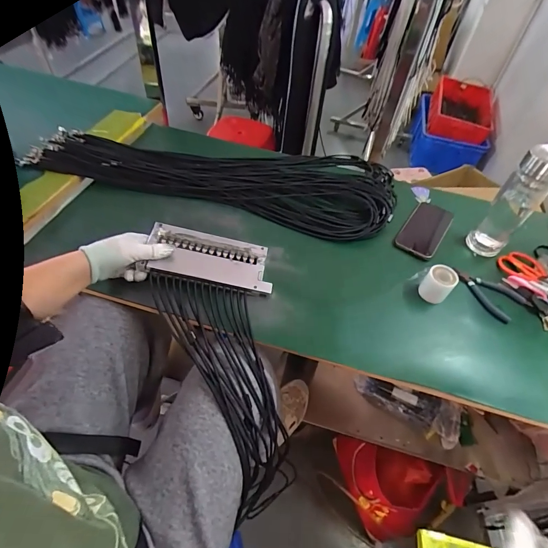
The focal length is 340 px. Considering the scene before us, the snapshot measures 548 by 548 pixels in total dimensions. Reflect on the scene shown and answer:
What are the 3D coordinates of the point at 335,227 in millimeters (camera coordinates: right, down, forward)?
(123, -92, 672)

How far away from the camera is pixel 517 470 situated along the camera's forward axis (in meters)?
0.812

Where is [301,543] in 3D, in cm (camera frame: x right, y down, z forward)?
(7.9, 77.8, 100.2)

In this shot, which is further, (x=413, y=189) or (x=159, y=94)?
(x=159, y=94)

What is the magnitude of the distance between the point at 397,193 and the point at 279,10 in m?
0.769

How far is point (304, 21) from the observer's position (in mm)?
898

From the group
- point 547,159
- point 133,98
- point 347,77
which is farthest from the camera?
point 347,77

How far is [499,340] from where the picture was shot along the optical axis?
0.558 metres

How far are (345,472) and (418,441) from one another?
306 mm

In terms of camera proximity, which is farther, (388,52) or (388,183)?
(388,52)

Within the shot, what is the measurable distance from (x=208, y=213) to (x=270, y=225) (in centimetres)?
12.5

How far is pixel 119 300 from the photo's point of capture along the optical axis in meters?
0.558

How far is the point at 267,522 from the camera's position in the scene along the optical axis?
3.432ft

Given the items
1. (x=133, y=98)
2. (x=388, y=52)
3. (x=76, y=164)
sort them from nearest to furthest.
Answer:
1. (x=76, y=164)
2. (x=133, y=98)
3. (x=388, y=52)

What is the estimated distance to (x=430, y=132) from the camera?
195.5 centimetres

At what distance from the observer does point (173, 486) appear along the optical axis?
44.1 cm

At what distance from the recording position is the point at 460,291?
610mm

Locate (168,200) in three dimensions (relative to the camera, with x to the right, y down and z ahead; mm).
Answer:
(-211, -148, 688)

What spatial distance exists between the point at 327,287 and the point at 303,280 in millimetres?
44

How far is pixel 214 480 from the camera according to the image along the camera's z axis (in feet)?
1.466

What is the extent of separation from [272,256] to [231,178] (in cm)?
21.1

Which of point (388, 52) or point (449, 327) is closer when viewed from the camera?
point (449, 327)

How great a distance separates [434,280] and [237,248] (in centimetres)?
33.7
